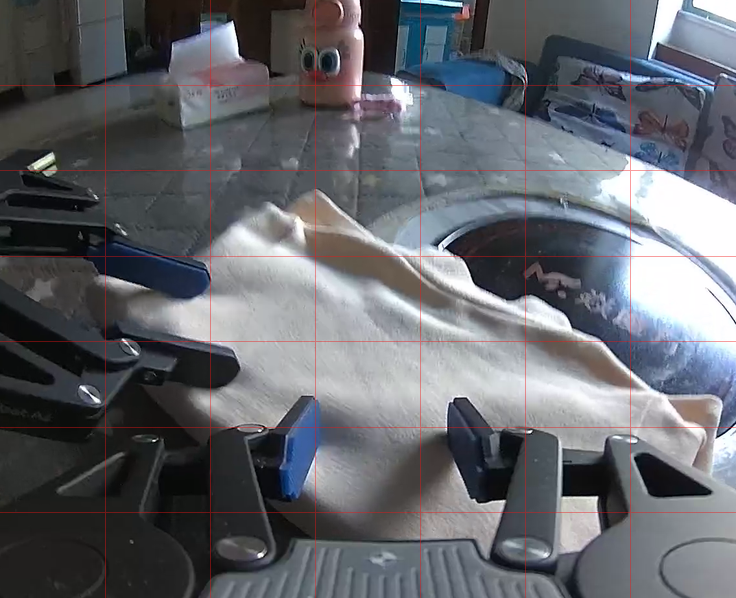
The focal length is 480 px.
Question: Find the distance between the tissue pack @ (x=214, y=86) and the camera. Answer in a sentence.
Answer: The z-distance from the camera to the tissue pack @ (x=214, y=86) is 496 millimeters.

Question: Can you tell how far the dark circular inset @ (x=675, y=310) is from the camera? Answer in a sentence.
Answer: The dark circular inset @ (x=675, y=310) appears at a camera distance of 279 millimeters.

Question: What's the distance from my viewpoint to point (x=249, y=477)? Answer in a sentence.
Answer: The range from the camera to point (x=249, y=477) is 78 millimeters.

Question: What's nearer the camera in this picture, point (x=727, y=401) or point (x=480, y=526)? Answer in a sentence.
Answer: Depth-wise, of point (x=727, y=401) and point (x=480, y=526), the nearer is point (x=480, y=526).

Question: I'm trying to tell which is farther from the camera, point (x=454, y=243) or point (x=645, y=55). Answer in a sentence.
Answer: Between point (x=454, y=243) and point (x=645, y=55), the greater distance from the camera belongs to point (x=645, y=55).

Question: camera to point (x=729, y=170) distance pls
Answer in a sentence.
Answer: The depth of point (x=729, y=170) is 1266 millimeters.

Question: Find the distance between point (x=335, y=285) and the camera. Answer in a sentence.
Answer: From the viewpoint of this photo, point (x=335, y=285) is 247 millimeters away.

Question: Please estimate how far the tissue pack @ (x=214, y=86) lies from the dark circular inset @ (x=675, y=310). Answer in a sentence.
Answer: The tissue pack @ (x=214, y=86) and the dark circular inset @ (x=675, y=310) are 507 millimeters apart.

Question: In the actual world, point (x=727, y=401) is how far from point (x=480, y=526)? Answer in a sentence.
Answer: Point (x=480, y=526) lies at a distance from point (x=727, y=401) of about 189 millimeters.

